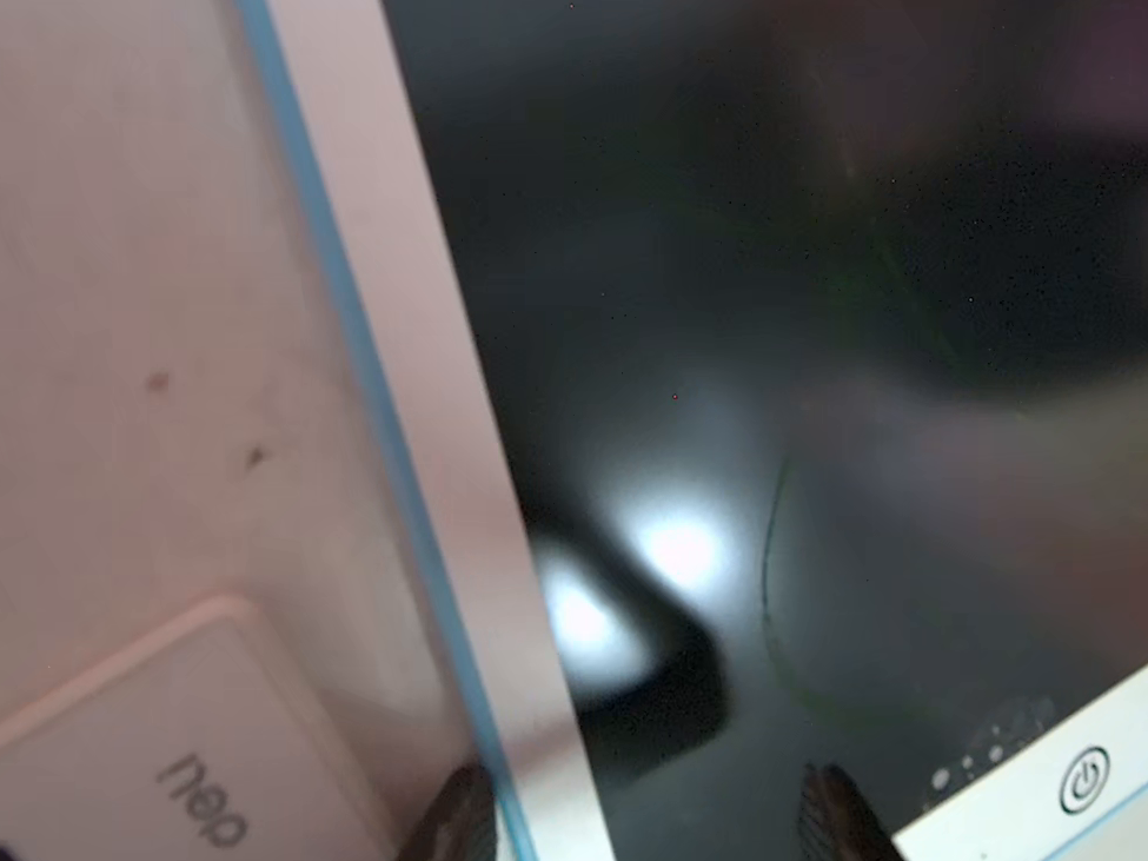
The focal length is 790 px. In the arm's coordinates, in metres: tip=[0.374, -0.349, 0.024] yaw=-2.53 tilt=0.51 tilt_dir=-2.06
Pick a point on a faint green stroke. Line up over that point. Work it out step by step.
Faint green stroke: pixel (768, 607)
Spot straight below the gripper: (621, 782)
Error right in the picture ≈ 0.021 m
Error up in the picture ≈ 0.018 m
Picture right, in the arm's axes = (cos(yaw), sin(yaw)) = (cos(-2.53), sin(-2.53)) = (-0.819, -0.574)
Picture up, in the arm's axes = (-sin(yaw), cos(yaw)) = (0.574, -0.819)
Move = error right * picture right + error up * picture up = 0.021 * (-0.819, -0.574) + 0.018 * (0.574, -0.819) = (-0.007, -0.027) m
New position = tip + move = (0.374, -0.349) + (-0.007, -0.027) = (0.367, -0.376) m
Length of the move = sqrt((-0.007)^2 + (-0.027)^2) = 0.028 m
Already lined up (within 0.02 m)? 0.028 >= 0.02, so no
